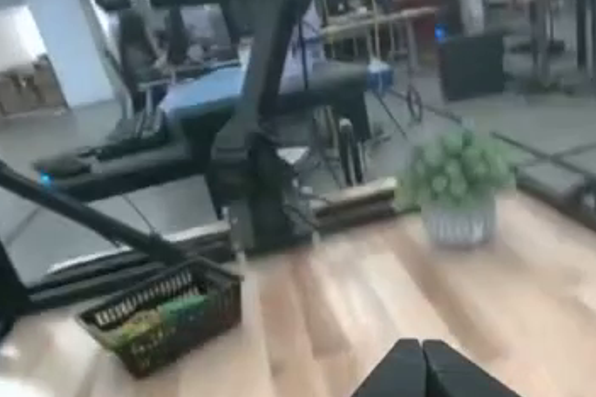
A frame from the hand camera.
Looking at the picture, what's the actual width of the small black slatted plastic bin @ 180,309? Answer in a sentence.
The small black slatted plastic bin @ 180,309 is roughly 14.6 centimeters across.
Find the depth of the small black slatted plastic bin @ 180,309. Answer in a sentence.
The small black slatted plastic bin @ 180,309 lies at roughly 56.8 centimeters from the camera.
